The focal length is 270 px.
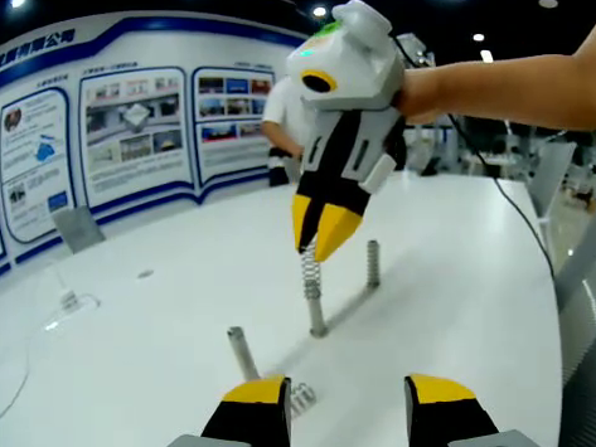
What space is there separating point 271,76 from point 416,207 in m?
2.509

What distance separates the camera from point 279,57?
2558mm

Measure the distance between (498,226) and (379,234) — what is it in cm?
28.3

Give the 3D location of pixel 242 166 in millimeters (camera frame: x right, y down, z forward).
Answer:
(-546, -552, 2525)

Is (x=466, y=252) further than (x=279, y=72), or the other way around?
(x=279, y=72)

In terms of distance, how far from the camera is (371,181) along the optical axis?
0.186 meters

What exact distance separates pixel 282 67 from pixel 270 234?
2709mm

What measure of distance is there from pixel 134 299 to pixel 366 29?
444mm

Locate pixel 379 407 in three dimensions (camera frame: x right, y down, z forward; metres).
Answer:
(0.053, 0.128, 0.148)

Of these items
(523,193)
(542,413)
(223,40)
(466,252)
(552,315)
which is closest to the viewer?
(542,413)

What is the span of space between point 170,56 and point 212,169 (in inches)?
45.16

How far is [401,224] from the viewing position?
0.543 meters

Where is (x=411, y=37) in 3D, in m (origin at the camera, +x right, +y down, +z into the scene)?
(0.875, -1.657, 1.747)

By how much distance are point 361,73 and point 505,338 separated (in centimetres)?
25.9

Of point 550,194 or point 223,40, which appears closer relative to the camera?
point 550,194

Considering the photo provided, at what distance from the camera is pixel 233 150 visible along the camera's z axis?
243.5 cm

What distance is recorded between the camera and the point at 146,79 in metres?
1.697

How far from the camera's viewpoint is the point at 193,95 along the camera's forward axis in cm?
202.8

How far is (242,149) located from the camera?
249.2 centimetres

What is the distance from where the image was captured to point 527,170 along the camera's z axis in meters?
2.860

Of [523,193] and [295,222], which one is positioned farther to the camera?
[523,193]

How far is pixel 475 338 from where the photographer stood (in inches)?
7.46

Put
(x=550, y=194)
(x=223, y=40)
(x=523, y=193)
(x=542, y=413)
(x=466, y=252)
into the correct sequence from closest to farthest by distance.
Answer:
(x=542, y=413) → (x=466, y=252) → (x=550, y=194) → (x=523, y=193) → (x=223, y=40)
